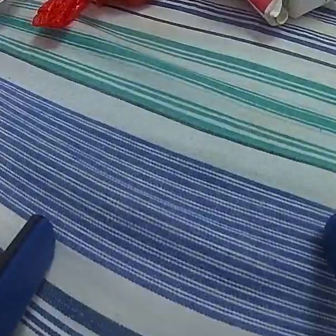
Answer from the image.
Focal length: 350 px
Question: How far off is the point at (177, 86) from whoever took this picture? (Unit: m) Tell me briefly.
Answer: The point at (177, 86) has a depth from the camera of 0.153 m.

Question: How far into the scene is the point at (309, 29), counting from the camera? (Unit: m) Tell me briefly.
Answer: Along the camera's viewing axis, the point at (309, 29) is 0.173 m out.

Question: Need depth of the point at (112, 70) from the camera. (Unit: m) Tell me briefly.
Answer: The distance between the lens and the point at (112, 70) is 0.161 m.

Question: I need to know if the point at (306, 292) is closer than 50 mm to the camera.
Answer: No

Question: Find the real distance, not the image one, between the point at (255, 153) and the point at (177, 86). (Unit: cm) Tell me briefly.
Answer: The distance from the point at (255, 153) to the point at (177, 86) is 4.8 cm.

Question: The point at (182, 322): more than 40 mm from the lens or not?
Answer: Yes

